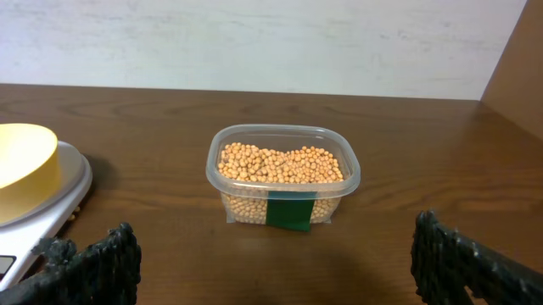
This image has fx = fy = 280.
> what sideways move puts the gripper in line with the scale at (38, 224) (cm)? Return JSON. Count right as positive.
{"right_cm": -22.4}
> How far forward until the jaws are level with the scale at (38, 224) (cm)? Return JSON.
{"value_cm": 13.7}
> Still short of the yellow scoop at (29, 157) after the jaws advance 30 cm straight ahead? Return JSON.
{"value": false}
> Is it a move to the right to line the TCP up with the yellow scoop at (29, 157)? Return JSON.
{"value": false}
